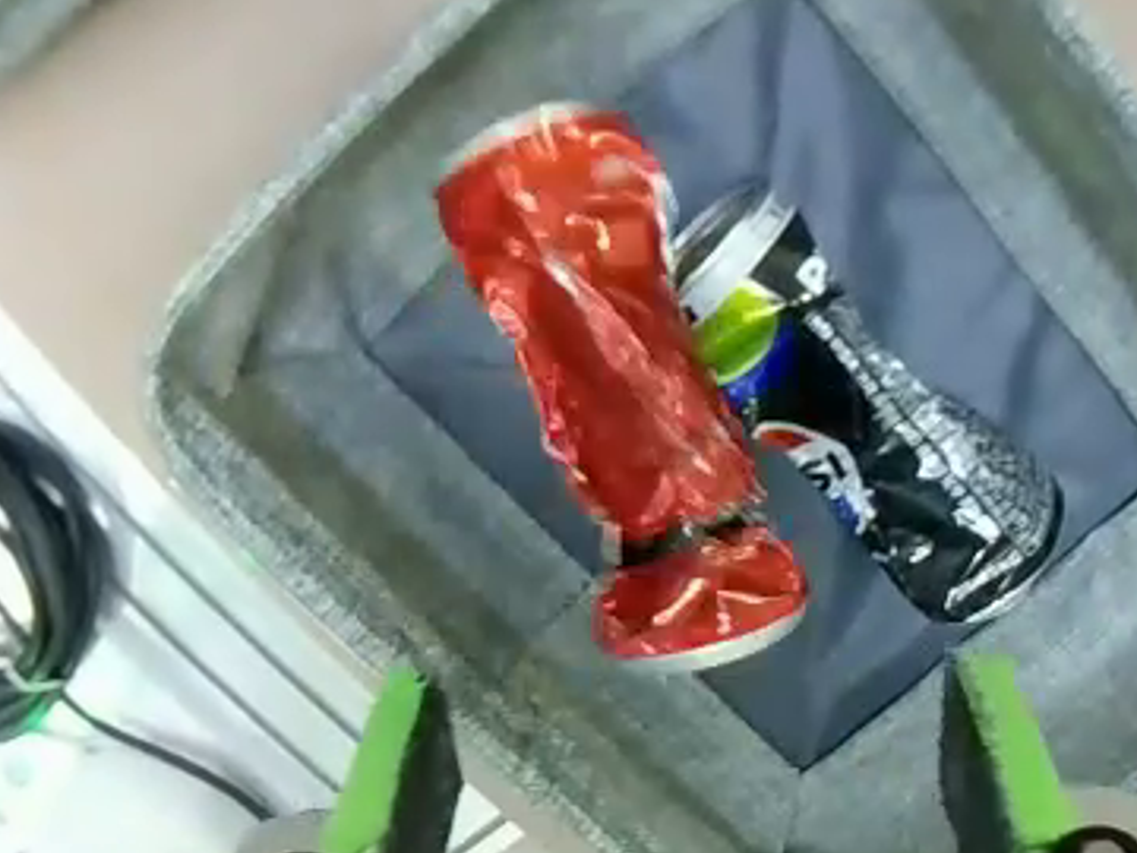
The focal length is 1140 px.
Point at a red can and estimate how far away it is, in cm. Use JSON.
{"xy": [557, 200], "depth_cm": 23.5}
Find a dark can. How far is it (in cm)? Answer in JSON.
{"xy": [936, 491], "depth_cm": 29.3}
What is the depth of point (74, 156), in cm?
30.0
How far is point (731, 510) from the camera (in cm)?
24.0
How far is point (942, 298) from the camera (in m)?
0.329
